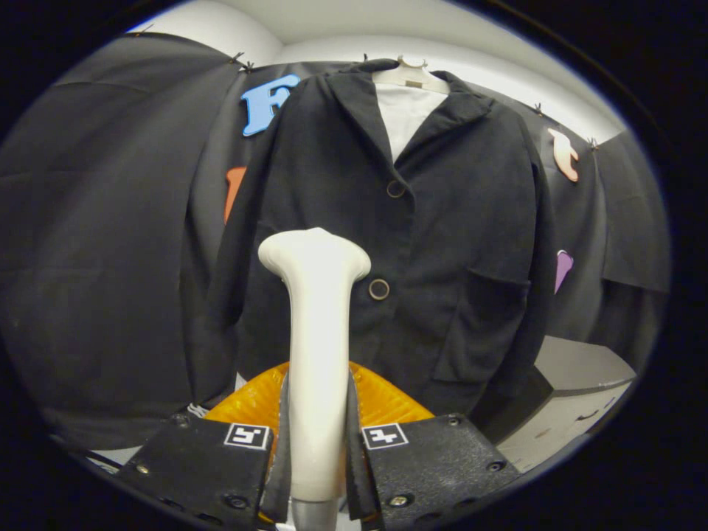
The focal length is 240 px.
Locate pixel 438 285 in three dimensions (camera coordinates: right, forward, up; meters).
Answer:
(0.093, 0.249, -0.025)

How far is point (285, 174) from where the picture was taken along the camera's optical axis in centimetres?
28.5

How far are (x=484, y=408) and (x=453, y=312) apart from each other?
21.3cm

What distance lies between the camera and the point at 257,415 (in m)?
0.074

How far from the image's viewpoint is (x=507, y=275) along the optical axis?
238 mm

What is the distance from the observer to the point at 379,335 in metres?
0.256

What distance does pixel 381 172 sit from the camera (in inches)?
10.19

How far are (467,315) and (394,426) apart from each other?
0.690 feet

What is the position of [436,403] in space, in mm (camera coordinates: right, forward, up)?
(115, 244, -201)

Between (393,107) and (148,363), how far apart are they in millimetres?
1222

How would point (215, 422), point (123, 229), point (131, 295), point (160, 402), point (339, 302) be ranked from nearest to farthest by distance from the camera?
1. point (215, 422)
2. point (339, 302)
3. point (123, 229)
4. point (131, 295)
5. point (160, 402)

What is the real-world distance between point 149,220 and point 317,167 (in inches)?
27.88

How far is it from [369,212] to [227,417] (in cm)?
25.0

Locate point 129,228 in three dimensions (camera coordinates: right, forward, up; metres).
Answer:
(-0.718, 0.498, 0.148)

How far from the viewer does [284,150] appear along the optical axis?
0.291 meters

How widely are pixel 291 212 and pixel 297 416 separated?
251 millimetres

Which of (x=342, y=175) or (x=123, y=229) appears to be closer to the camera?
(x=342, y=175)

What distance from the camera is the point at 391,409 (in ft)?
0.279

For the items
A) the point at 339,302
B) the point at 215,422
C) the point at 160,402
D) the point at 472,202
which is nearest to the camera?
the point at 215,422

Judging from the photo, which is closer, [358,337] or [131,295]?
[358,337]

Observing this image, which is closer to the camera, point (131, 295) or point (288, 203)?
point (288, 203)

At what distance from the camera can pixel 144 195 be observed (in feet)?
1.713

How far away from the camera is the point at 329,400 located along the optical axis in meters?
0.094
